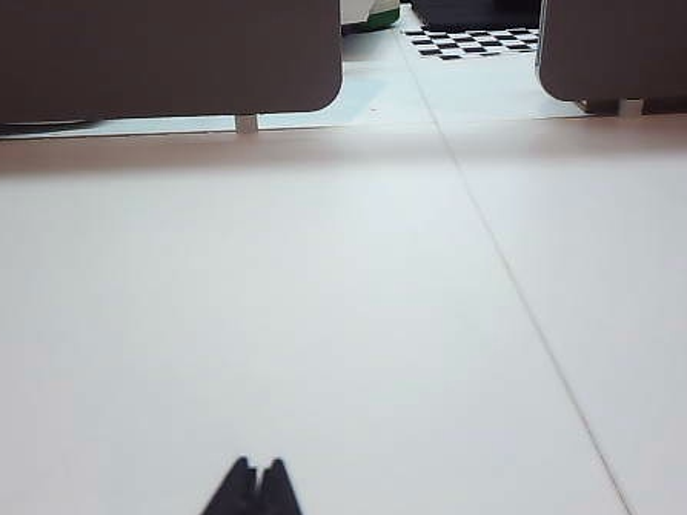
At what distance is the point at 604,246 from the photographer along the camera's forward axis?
0.496 meters

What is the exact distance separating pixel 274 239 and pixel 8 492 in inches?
9.93

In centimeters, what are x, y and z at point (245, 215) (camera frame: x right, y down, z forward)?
(-7.8, -3.3, 55.0)

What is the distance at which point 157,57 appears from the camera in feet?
2.190

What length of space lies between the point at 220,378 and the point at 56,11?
441mm

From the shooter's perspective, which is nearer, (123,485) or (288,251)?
(123,485)

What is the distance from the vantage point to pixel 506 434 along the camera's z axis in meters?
0.341

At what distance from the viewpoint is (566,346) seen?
398 millimetres

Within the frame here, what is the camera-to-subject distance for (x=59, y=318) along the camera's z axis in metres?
0.432

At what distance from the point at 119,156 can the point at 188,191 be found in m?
0.123

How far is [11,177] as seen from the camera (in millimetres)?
632

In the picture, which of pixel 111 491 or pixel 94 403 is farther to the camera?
pixel 94 403

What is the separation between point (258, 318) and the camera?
0.427 metres

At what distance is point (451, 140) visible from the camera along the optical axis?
689 mm

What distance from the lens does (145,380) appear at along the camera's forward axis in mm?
379

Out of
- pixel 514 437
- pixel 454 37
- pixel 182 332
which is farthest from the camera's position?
pixel 454 37

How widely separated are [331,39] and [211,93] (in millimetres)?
131

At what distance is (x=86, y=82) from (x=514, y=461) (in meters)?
0.551

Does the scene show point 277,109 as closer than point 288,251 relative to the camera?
No

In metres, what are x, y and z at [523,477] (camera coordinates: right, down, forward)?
(0.079, 0.097, 0.318)

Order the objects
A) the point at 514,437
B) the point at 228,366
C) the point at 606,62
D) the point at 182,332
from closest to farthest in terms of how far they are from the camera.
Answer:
the point at 514,437 < the point at 228,366 < the point at 182,332 < the point at 606,62

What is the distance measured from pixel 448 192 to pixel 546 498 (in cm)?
31.3

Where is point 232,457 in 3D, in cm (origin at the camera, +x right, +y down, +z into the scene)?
(-5.2, 9.3, 33.1)
